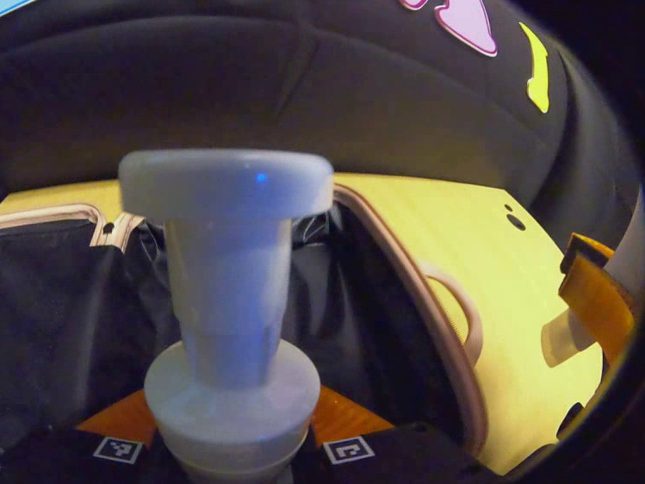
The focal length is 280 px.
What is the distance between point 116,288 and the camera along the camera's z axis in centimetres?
15.2

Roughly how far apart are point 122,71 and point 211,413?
0.31m

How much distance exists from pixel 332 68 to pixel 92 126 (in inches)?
11.40

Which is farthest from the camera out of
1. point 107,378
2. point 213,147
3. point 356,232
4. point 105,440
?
point 213,147

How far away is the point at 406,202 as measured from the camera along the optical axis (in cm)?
44.7

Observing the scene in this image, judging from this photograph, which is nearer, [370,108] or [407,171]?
[370,108]

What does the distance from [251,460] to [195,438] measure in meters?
0.02

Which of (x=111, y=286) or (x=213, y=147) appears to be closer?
(x=111, y=286)

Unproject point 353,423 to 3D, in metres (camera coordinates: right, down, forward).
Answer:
(0.018, 0.075, 0.084)

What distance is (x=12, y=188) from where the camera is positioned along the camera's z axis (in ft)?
0.73

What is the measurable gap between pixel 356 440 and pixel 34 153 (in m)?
0.45

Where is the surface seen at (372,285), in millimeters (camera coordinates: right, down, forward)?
(43, 40, 229)

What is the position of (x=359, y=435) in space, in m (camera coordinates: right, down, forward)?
(0.019, 0.073, 0.074)

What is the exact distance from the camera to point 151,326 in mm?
171

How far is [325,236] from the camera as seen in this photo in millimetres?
289

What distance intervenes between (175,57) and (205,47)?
31mm

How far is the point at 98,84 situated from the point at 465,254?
1.702 ft

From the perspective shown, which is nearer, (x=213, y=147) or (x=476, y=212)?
(x=213, y=147)

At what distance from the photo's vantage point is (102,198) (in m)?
0.29

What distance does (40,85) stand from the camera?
0.12m

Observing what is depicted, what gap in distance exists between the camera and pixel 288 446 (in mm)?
66

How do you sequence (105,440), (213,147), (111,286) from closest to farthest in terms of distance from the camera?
1. (105,440)
2. (111,286)
3. (213,147)

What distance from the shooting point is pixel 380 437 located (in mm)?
68
